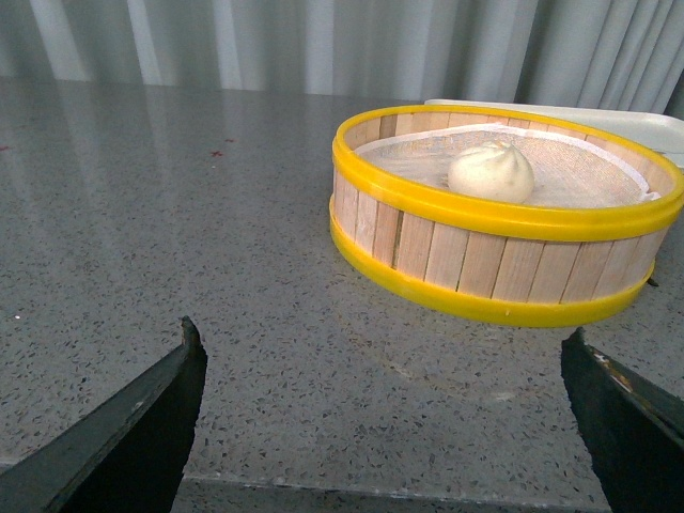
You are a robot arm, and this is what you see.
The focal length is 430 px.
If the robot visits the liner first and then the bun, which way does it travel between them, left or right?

left

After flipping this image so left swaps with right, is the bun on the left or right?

left

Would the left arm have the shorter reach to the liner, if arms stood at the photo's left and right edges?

no

